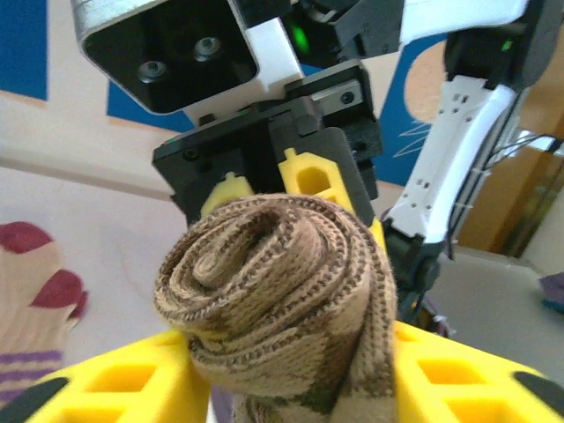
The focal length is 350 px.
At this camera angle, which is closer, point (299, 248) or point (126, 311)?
point (299, 248)

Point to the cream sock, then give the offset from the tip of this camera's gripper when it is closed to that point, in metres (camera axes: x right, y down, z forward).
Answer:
(31, 281), offset (-0.285, 0.045, 0.294)

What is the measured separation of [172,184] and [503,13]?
1.127 feet

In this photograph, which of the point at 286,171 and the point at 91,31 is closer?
the point at 91,31

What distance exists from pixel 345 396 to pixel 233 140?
0.314ft

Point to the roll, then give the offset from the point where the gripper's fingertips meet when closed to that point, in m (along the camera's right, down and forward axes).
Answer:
[282,292], offset (-0.002, -0.020, -0.030)

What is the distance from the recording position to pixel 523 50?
33.6 centimetres

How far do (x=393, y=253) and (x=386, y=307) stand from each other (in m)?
0.40

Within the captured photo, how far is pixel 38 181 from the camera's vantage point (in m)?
0.63

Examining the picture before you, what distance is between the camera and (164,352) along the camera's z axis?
7.4 centimetres

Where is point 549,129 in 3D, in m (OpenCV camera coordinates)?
(0.736, -0.223, 0.944)

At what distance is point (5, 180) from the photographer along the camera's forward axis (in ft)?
1.98

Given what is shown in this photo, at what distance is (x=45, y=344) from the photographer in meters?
0.32

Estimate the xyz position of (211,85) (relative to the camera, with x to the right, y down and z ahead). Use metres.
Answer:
(-0.023, -0.040, 0.110)

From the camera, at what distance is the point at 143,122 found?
69.9cm

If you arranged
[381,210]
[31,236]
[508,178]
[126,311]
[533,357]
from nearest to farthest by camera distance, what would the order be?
[126,311], [31,236], [533,357], [381,210], [508,178]

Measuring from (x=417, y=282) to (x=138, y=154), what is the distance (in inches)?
23.16

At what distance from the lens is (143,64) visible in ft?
0.32

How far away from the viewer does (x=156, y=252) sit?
0.52 metres
